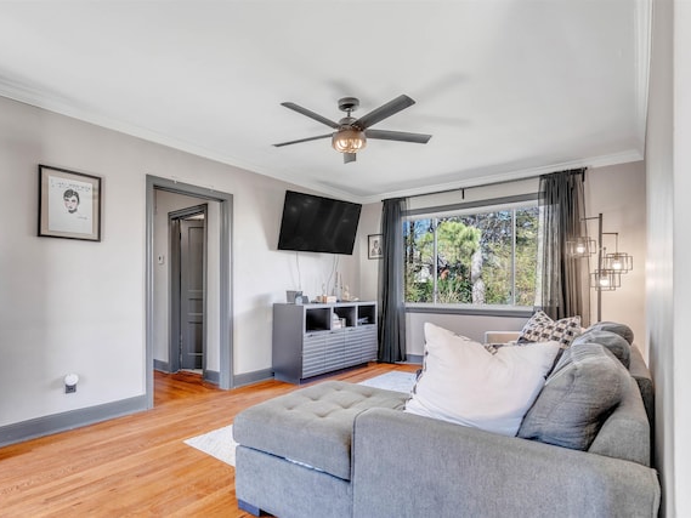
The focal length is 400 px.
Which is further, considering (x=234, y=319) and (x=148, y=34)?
(x=234, y=319)

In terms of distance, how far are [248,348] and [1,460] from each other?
2.26m

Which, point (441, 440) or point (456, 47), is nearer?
point (441, 440)

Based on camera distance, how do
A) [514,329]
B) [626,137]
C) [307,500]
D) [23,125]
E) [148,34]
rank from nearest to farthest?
[307,500] < [148,34] < [23,125] < [626,137] < [514,329]

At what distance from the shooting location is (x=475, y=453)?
1.30 meters

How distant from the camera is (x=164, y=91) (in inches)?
111

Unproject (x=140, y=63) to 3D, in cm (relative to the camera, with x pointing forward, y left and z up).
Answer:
(245, 127, 121)

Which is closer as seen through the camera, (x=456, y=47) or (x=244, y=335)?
(x=456, y=47)

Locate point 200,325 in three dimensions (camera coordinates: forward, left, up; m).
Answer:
(5.01, 1.82, -0.84)

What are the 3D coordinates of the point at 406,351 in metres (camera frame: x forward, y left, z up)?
(5.66, -0.84, -1.29)

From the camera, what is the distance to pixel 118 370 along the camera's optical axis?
129 inches

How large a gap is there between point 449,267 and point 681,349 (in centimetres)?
473

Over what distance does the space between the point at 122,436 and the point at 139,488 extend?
881mm

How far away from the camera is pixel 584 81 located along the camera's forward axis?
2709 mm

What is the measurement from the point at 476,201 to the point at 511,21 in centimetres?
328

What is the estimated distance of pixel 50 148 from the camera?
2914mm

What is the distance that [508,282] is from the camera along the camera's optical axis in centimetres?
502

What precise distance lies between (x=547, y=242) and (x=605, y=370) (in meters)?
3.59

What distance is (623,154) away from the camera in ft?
13.7

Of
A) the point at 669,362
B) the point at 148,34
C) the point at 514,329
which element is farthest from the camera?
the point at 514,329

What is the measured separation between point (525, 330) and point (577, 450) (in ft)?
7.31

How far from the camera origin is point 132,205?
342cm

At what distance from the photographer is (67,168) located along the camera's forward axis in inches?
118
